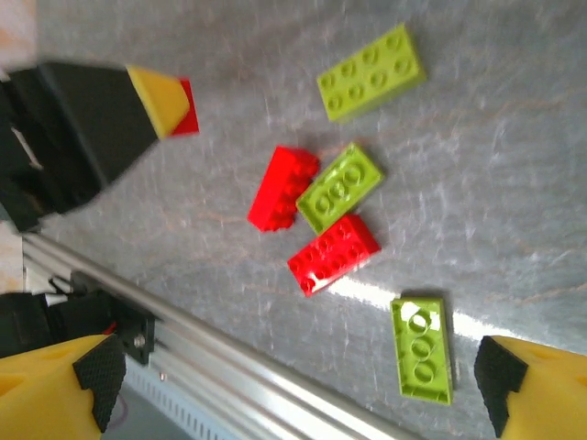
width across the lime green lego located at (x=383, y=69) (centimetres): 3.5
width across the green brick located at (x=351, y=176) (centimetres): 3.3
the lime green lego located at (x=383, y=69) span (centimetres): 6.4
